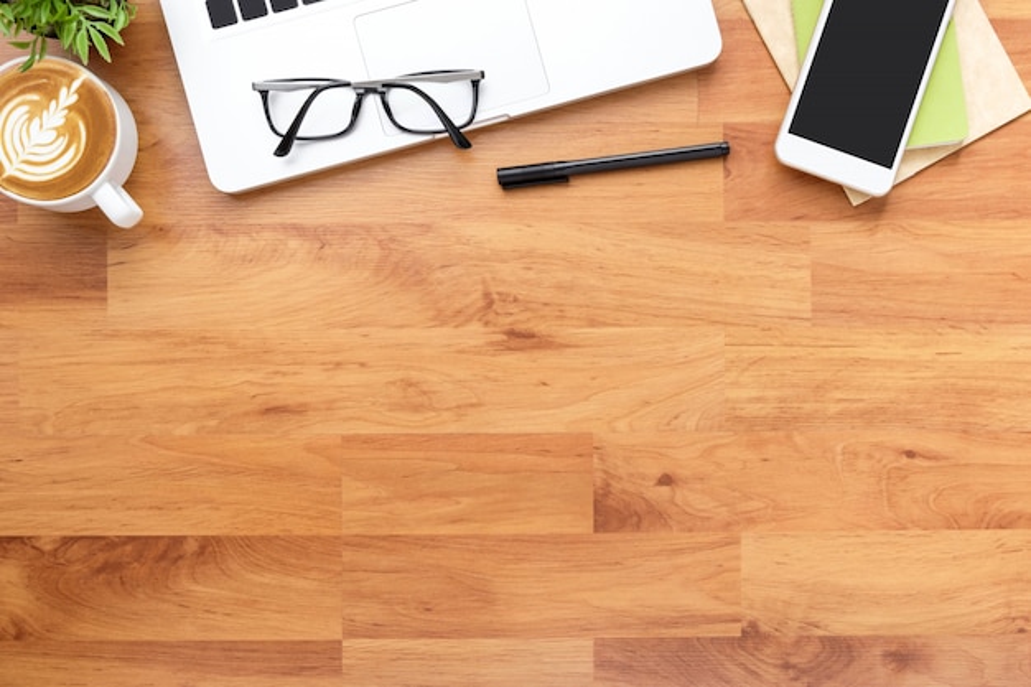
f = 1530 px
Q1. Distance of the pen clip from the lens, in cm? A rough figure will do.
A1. It's roughly 95 centimeters from the lens.

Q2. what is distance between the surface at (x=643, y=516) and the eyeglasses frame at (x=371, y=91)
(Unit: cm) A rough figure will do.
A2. roughly 32 centimeters

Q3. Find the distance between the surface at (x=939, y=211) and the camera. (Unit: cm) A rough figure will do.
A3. Its depth is about 96 centimeters.

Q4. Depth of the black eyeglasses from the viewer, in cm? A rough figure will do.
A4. 93 centimeters, roughly.

